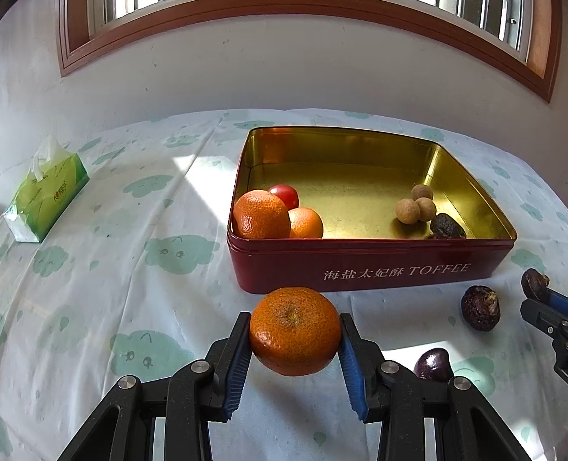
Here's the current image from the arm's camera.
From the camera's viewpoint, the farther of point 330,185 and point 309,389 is point 330,185.
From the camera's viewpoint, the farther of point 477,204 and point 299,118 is point 299,118.
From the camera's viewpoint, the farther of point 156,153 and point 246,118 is point 246,118.
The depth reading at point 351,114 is 439 mm.
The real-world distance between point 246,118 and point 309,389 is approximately 425 mm.
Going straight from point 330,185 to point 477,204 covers 162 mm.
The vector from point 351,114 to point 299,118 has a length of 109 mm.
